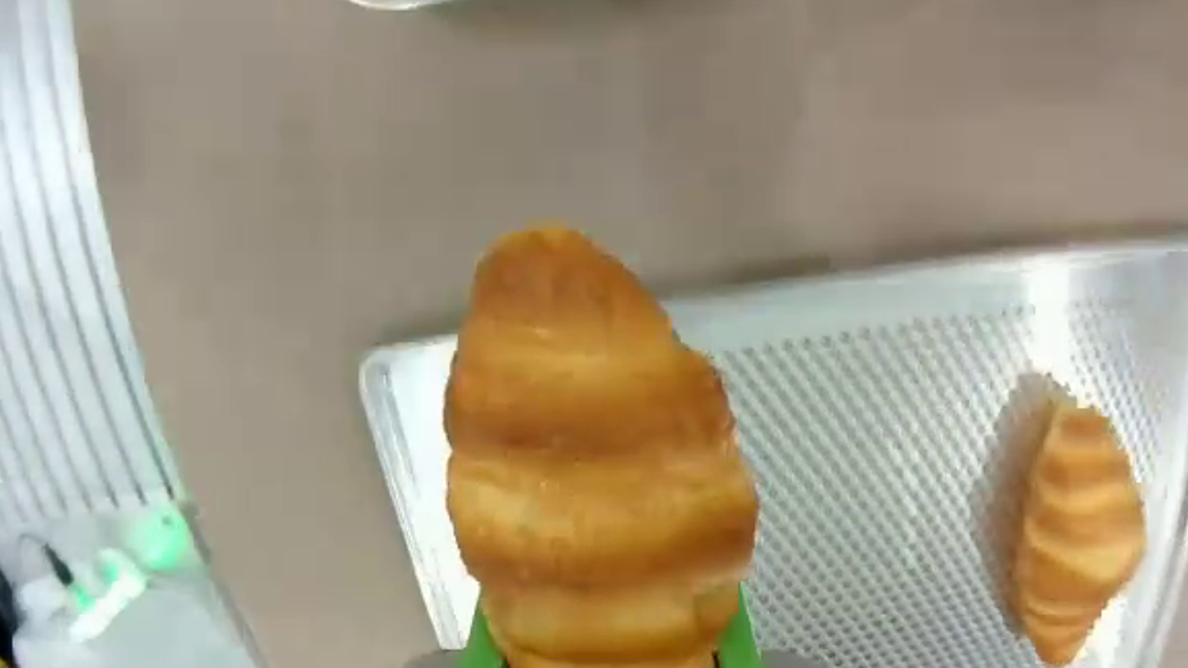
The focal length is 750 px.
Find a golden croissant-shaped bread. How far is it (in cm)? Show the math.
Location: (599, 495)
Edge pixels: (470, 569), (756, 503)
Span in the image = sqrt((756 - 470)^2 + (569 - 503)^2) = 294 px
True span ≈ 4.3 cm
Distance from the camera = focal length * true span / span in the image = 750 * 4.3 / 294 = 11.0 cm
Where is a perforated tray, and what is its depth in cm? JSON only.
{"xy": [883, 388], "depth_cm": 30.0}
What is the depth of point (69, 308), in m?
0.424
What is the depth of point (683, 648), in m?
0.104
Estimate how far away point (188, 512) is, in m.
0.475
